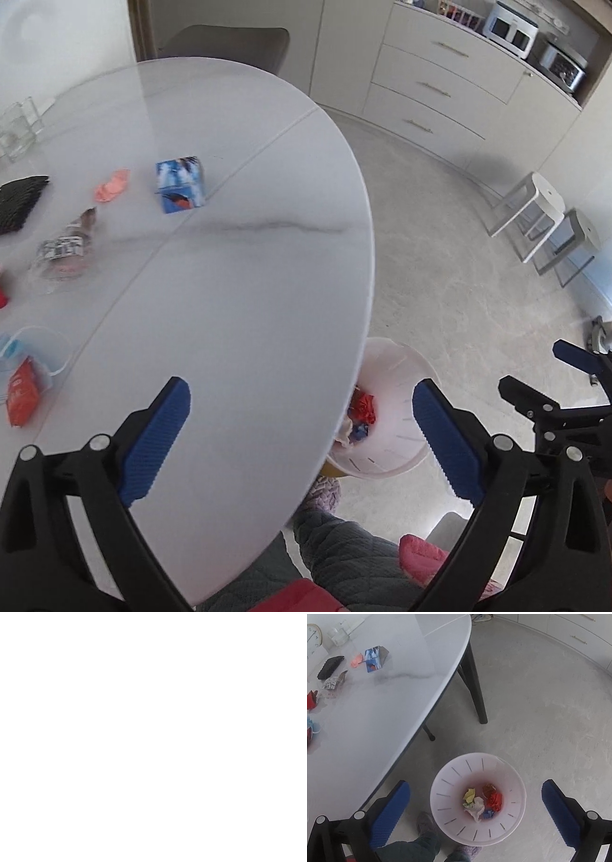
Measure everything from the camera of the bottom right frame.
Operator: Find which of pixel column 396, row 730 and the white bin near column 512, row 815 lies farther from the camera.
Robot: white bin near column 512, row 815
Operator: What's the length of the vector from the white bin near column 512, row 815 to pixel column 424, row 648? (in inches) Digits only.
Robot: 19.7
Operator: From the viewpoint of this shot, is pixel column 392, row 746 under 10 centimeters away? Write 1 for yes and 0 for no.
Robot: 0
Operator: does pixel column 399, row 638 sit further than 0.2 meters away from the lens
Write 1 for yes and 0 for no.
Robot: 1
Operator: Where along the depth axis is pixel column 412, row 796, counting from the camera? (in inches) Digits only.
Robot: 37.5
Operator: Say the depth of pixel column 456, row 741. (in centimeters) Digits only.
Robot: 104.8
